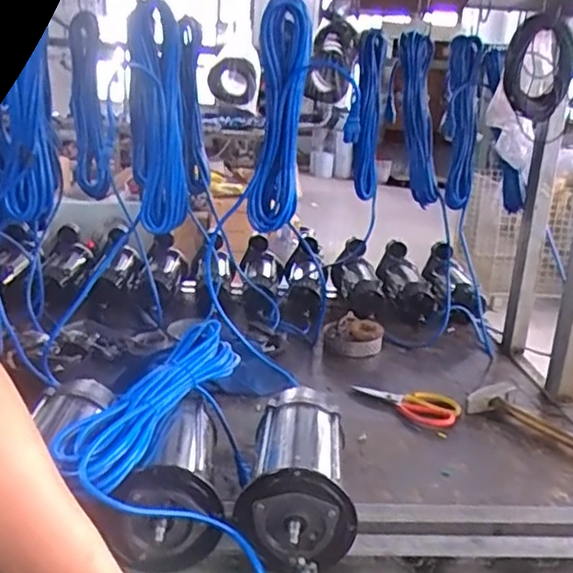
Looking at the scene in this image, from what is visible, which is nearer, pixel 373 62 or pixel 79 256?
pixel 373 62

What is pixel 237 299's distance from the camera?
1.585 metres

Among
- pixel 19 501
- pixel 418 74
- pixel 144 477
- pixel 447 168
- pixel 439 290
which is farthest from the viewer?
pixel 439 290

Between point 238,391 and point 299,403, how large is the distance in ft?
0.885

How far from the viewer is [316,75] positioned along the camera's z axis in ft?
4.104

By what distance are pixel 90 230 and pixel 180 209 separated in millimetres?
1301

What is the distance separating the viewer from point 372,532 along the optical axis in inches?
32.42

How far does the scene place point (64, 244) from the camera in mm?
1634

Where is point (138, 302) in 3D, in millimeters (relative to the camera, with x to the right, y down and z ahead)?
(-360, 38, 1535)

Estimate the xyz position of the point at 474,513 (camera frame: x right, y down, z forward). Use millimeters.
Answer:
(259, 313, 868)

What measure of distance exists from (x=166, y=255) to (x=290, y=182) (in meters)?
0.740

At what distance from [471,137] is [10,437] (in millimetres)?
1043

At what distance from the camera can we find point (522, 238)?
129.7cm

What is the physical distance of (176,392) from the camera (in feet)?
2.800

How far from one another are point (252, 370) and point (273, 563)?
493mm

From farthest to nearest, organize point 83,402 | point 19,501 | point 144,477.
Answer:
point 83,402, point 144,477, point 19,501

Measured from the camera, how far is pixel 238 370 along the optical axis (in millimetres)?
1215

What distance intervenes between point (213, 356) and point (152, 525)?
0.927 ft

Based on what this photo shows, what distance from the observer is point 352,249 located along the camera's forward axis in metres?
1.686

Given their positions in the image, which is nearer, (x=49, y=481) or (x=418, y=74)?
(x=49, y=481)

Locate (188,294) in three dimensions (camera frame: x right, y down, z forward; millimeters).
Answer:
(-254, 20, 1636)

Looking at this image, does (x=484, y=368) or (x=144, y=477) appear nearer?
(x=144, y=477)

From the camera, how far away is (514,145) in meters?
1.046
